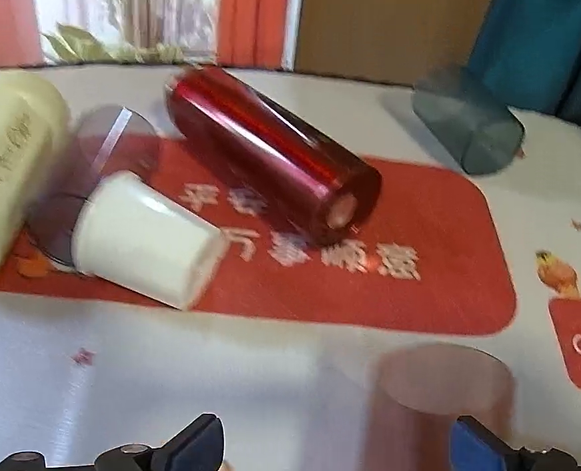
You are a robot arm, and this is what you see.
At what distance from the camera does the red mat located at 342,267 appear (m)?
0.315 meters.
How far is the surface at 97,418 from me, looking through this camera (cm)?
22.6 centimeters.
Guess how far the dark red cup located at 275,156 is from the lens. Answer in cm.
31.3 centimeters.
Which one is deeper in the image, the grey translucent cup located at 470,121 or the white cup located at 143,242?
The grey translucent cup.
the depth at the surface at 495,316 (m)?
0.294 meters.
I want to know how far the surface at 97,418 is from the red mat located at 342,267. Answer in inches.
6.8 inches.
